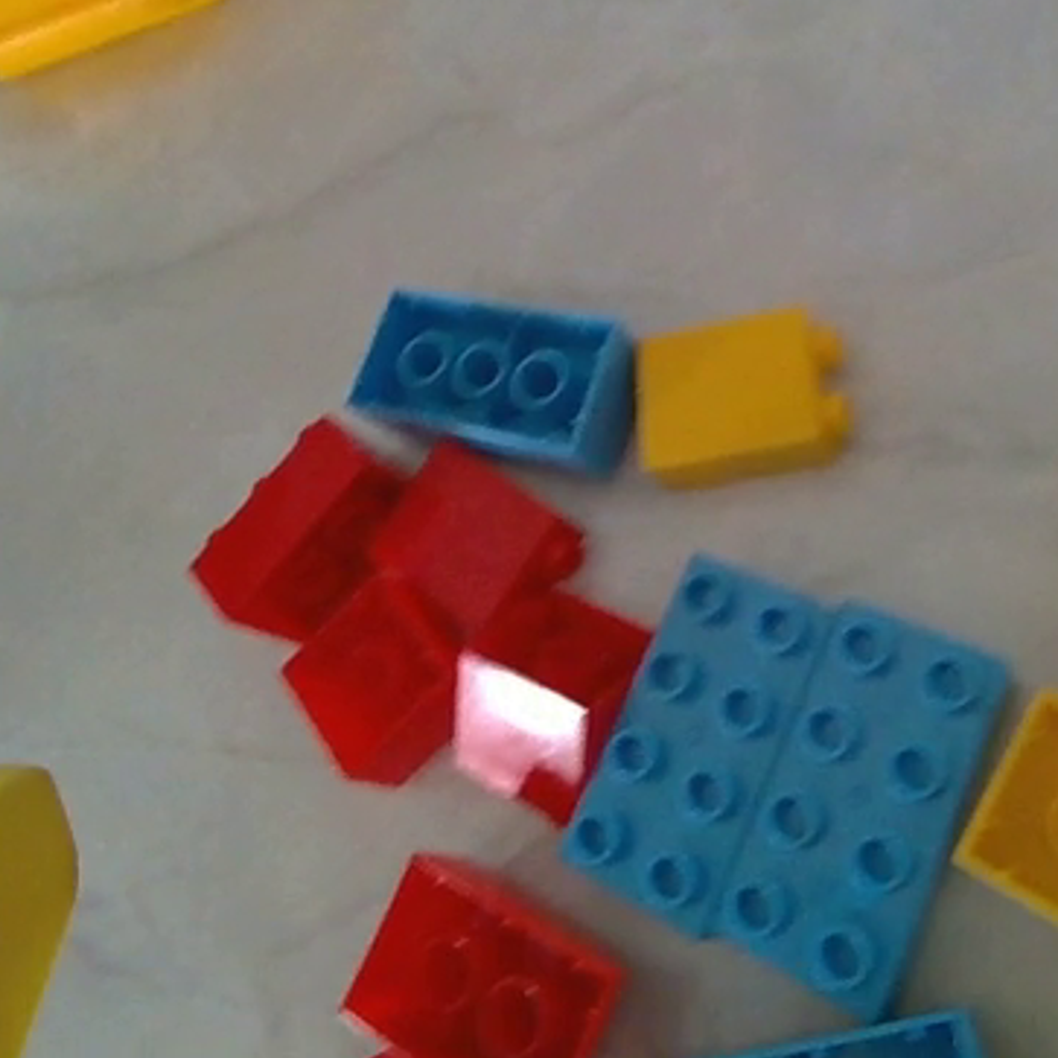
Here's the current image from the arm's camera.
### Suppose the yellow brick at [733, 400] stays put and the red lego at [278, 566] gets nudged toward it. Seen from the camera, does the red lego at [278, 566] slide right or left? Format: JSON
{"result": "right"}

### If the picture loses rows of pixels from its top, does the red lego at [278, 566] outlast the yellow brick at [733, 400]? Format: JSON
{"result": "yes"}

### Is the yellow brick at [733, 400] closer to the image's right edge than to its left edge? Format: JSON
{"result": "yes"}

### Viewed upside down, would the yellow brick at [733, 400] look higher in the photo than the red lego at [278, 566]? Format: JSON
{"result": "no"}

